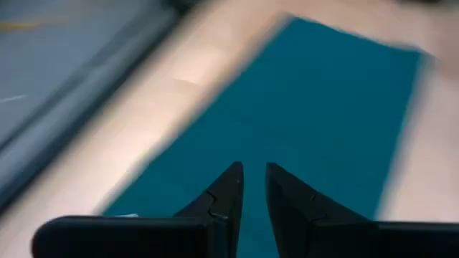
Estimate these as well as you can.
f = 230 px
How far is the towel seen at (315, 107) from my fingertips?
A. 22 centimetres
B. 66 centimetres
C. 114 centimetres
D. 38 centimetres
A.
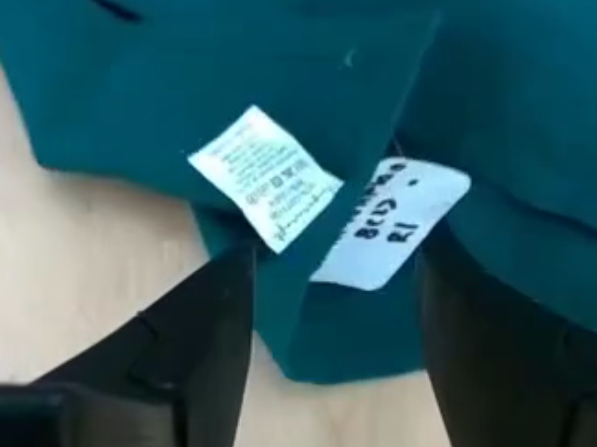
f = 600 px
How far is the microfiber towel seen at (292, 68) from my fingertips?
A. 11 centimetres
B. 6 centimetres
A.
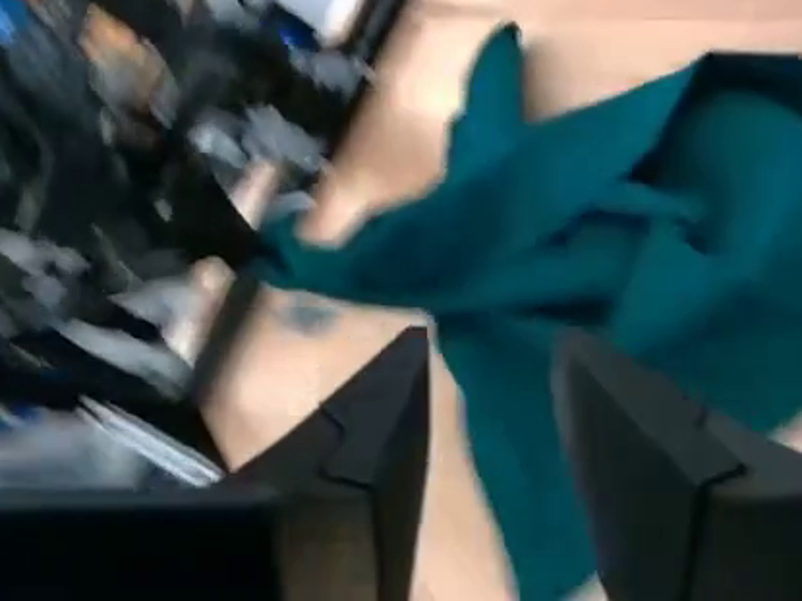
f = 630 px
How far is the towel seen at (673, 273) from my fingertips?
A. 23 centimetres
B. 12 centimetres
A.
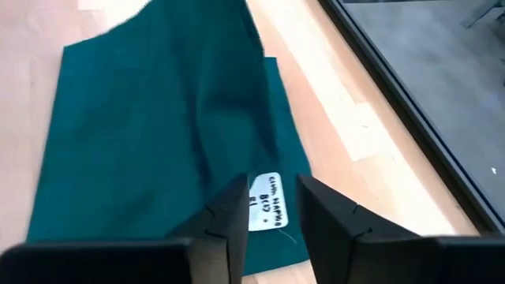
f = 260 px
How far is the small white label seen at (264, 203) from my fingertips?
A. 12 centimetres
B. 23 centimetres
A.
